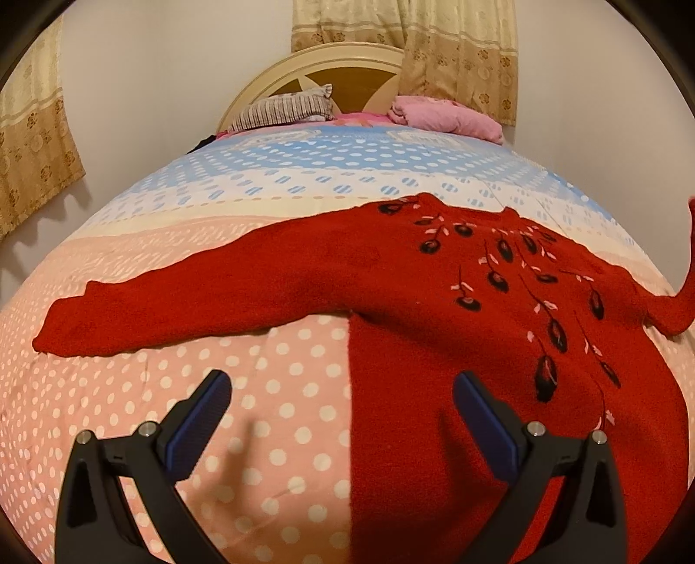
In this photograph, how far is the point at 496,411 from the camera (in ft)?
0.239

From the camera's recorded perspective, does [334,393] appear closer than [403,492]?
No

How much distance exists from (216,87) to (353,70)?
97.3cm

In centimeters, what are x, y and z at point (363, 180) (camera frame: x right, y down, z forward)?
(4.0, -19.3, 40.9)

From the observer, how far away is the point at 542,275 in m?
0.209

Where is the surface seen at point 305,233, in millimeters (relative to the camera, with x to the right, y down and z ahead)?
(-36, -66, 272)

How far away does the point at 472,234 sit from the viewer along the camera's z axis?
0.253 meters

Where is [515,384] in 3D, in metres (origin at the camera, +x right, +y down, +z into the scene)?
(0.101, 0.050, 0.121)

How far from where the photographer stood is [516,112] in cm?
117.0

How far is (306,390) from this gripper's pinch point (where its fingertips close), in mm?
36

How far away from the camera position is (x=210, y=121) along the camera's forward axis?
4.834ft

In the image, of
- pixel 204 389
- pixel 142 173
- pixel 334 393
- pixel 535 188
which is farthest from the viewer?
pixel 142 173

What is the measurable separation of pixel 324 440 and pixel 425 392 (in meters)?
0.061

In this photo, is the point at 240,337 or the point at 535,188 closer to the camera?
the point at 240,337

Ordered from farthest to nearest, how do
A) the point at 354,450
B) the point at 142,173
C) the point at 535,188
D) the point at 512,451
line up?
the point at 142,173 > the point at 535,188 > the point at 354,450 > the point at 512,451

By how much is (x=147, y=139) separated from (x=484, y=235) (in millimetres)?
2156

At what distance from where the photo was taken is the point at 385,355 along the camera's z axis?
15.9 centimetres

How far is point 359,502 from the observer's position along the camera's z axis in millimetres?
100

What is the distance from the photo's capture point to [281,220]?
0.316 m

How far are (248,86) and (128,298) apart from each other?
5.976 feet

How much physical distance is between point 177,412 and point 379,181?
1.390 ft

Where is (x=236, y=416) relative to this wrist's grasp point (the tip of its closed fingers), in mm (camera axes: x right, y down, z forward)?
(-61, 36, 6)

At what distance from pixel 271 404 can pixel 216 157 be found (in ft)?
2.753

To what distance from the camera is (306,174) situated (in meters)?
0.442

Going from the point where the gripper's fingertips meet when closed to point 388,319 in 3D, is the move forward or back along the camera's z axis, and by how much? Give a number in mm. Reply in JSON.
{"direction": "forward", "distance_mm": 41}

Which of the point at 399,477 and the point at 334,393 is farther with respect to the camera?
the point at 334,393

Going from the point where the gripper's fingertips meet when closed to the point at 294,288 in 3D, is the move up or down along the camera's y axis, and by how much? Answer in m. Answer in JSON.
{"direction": "up", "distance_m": 0.041}
